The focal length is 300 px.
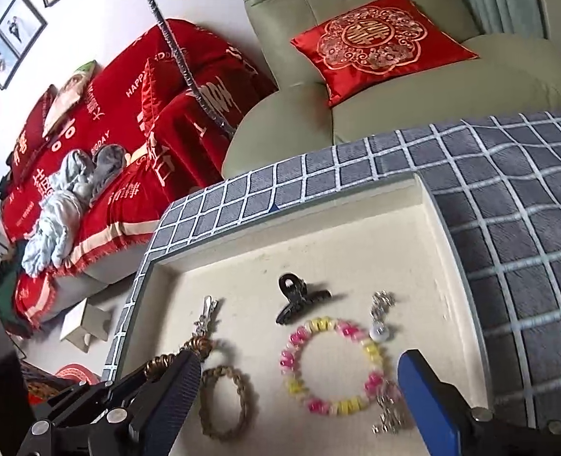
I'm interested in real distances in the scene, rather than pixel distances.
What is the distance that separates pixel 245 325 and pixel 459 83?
62.3 cm

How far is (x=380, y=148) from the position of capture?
12.26 inches

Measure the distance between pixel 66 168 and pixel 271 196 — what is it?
1.606 m

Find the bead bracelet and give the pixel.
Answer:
[332,364]

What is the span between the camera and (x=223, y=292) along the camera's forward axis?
10.69 inches

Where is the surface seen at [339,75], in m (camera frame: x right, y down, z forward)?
(0.143, -0.402, 0.689)

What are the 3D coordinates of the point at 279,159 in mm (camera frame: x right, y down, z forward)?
(-3, -129, 552)

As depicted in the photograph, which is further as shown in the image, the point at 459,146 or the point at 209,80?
the point at 209,80

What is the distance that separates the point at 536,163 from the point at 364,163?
0.596 feet

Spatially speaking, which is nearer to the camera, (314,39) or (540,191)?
(540,191)

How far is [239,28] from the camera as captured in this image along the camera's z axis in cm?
125.3

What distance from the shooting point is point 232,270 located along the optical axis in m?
0.287

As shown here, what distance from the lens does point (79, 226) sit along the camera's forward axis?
113.8cm

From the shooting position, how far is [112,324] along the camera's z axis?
4.560 feet

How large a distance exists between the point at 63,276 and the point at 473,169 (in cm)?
163.0

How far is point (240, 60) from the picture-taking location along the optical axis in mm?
1237

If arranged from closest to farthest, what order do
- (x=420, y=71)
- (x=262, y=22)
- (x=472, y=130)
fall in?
(x=472, y=130) → (x=420, y=71) → (x=262, y=22)

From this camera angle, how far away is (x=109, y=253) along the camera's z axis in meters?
1.098
